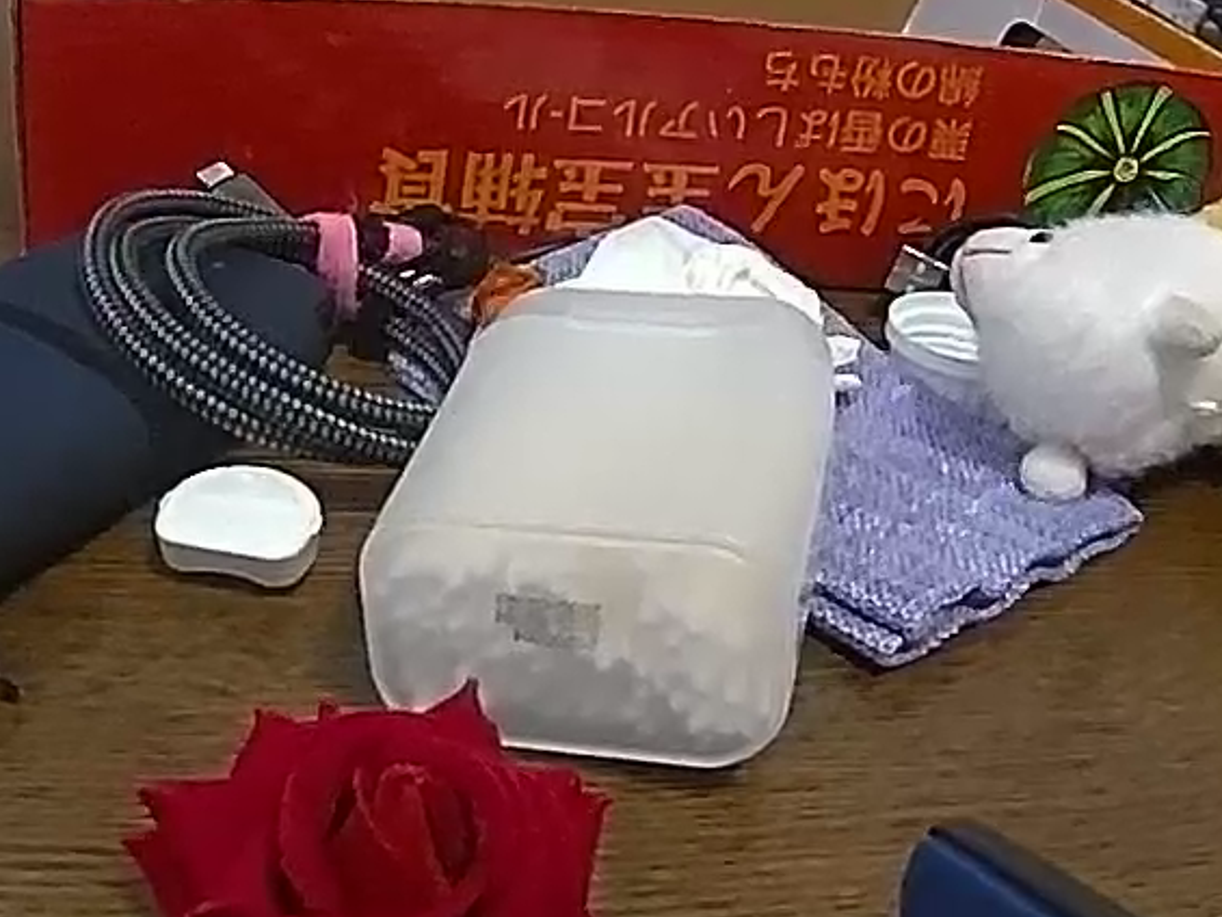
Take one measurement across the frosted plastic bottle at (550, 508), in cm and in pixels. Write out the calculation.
Physical span ≈ 6.2 cm
Endpoints: (393, 486), (810, 546)
Span in pixels = sqrt((810 - 393)^2 + (546 - 486)^2) = 421 px
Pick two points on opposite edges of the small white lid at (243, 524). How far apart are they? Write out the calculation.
Physical span ≈ 3.0 cm
Endpoints: (157, 509), (320, 539)
Span in pixels = sqrt((320 - 157)^2 + (539 - 509)^2) = 166 px
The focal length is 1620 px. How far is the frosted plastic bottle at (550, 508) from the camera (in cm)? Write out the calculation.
Distance = focal length * physical span / span in pixels = 1620 * 6.2 / 421 = 23.9 cm
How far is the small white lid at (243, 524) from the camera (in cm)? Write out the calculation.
Distance = focal length * physical span / span in pixels = 1620 * 3.0 / 166 = 29.3 cm
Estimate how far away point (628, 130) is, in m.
0.379
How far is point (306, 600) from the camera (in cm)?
27.9
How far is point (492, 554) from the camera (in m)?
0.226
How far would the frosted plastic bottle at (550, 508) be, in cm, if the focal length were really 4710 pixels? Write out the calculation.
Distance = focal length * physical span / span in pixels = 4710 * 6.2 / 421 = 69.4 cm
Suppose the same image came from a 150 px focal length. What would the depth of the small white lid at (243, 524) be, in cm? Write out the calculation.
Distance = focal length * physical span / span in pixels = 150 * 3.0 / 166 = 2.7 cm
